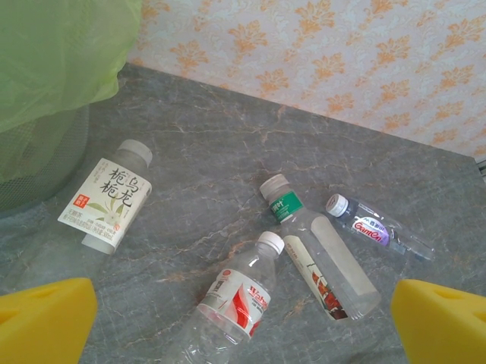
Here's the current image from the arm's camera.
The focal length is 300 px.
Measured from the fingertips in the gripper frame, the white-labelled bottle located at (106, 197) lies 140 mm left, 74 mm down and 196 mm forward.
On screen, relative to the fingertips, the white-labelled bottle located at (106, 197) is higher.
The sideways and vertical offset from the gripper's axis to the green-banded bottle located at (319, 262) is 93 mm right and 175 mm down.
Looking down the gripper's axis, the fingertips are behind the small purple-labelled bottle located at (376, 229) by 295 mm.
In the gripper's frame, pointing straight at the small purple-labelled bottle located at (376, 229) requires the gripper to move down.
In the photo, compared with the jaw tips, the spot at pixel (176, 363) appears lower.
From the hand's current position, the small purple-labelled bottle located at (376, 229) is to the right.
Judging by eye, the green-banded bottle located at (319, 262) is 365 mm from the camera.
